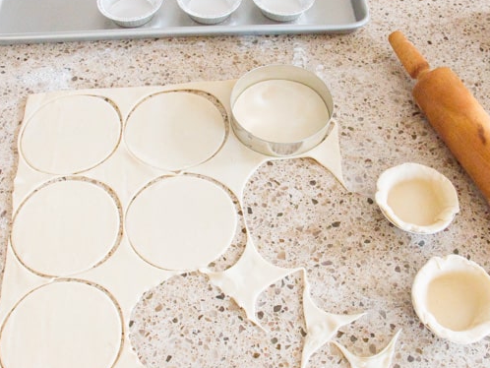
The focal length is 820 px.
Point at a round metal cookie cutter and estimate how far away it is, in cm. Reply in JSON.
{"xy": [281, 110], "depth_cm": 78.1}
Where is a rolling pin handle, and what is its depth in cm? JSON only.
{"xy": [408, 54], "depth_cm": 80.4}
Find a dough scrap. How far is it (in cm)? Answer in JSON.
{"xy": [320, 326], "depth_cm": 67.0}
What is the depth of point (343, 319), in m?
0.674
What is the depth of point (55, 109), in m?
0.776
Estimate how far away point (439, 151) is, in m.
0.777
